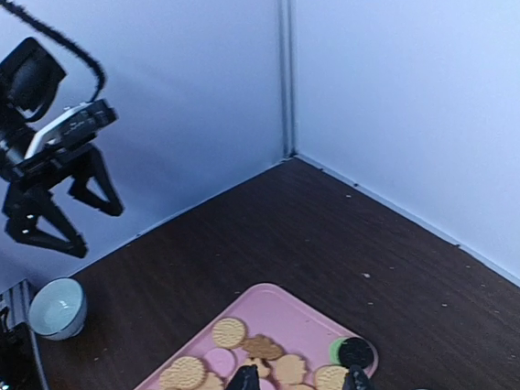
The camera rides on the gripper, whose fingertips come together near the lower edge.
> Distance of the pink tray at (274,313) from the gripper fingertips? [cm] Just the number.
36.2
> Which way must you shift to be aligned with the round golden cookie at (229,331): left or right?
left
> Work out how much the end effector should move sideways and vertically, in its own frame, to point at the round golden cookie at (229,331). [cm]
9.5 to the left; 22.7 down
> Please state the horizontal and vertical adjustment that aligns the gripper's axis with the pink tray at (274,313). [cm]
3.4 to the left; 22.4 down
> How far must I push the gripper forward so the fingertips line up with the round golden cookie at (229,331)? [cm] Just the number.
24.2
